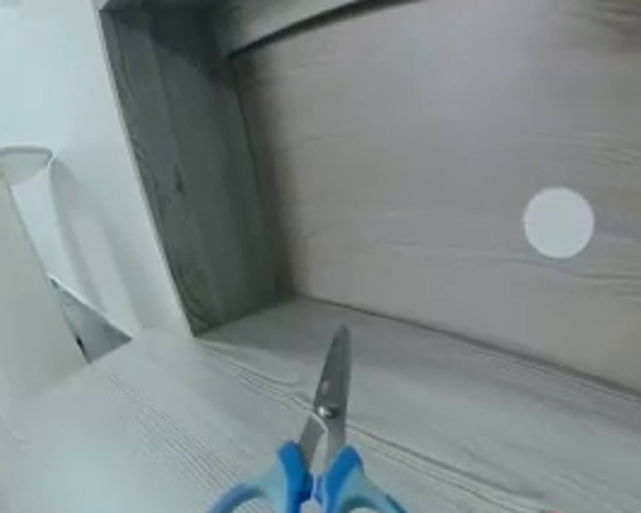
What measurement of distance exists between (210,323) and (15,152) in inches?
28.32

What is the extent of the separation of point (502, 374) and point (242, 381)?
215 mm

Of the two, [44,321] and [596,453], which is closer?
[596,453]

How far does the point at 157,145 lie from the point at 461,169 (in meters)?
0.265

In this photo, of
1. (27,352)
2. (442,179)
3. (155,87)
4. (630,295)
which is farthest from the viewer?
(27,352)

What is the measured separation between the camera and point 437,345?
1.000ft

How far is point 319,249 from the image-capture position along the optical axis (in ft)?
1.313

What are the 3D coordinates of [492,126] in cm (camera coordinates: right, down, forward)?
(11.9, -9.6, 25.2)

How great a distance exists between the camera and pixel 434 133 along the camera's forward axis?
28.2 cm

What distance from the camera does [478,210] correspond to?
27.8 cm

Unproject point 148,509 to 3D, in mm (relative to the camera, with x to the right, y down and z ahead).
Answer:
(-109, 149, 172)

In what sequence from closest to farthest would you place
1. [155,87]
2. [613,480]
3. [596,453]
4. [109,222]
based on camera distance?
[613,480]
[596,453]
[155,87]
[109,222]

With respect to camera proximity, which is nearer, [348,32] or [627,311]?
[627,311]

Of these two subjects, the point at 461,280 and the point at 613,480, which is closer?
the point at 613,480

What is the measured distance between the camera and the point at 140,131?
1.052 ft

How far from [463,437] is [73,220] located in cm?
139.6

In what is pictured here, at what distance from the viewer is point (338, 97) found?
0.326 m

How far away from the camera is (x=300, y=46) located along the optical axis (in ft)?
1.084

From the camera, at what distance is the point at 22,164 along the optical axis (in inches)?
34.47

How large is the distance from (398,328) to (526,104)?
0.701 feet

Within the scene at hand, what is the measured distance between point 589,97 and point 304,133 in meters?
0.239

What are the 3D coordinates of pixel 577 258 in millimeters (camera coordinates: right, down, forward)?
(182, -8, 235)

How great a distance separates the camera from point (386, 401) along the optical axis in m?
0.246
